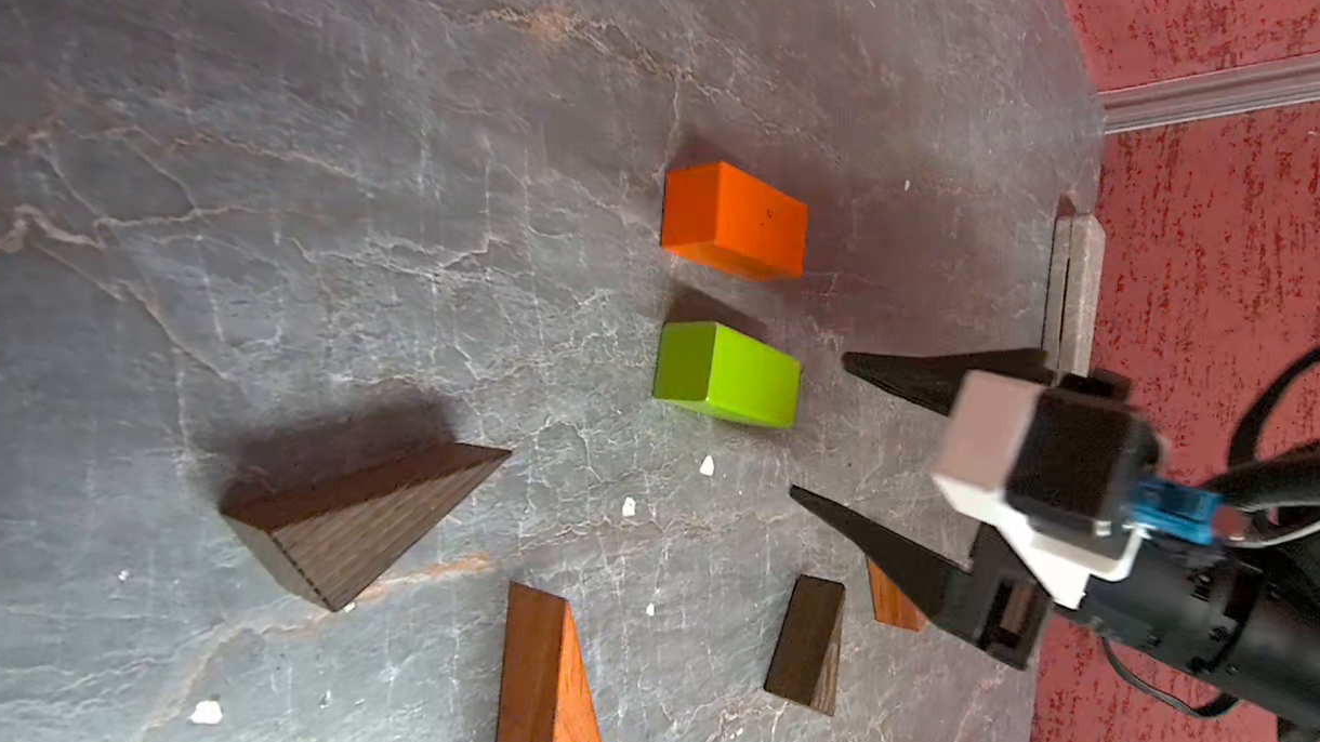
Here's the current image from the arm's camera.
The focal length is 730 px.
- Determine whether the green block at [726, 376] is narrower than 0.02 m. (yes/no)
- no
- In this picture, how far from the camera is the short orange block at [734, 223] (meters)? Tell me briefly.
- Close to 0.282 m.
- Give me the range from the camera to the green block at [726, 376]. Report lengths in meters. Tell me briefly.
- Somewhere near 0.285 m.
